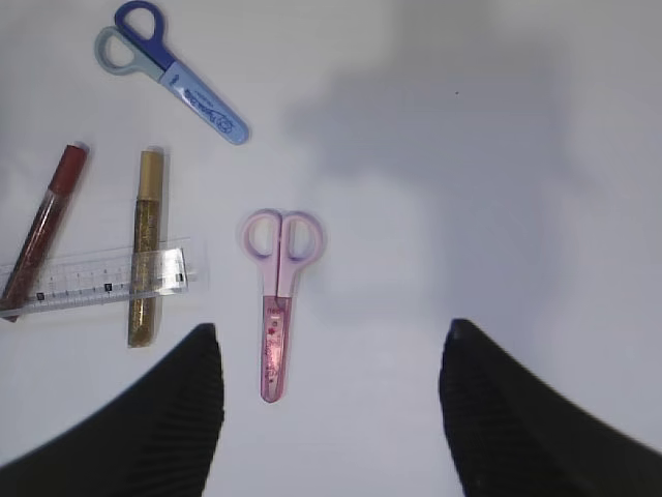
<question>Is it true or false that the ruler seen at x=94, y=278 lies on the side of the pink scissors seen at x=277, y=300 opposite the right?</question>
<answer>true</answer>
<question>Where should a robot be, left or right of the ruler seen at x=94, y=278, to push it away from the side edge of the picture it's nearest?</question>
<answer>left</answer>
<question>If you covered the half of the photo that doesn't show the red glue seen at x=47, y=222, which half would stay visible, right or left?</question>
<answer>left</answer>
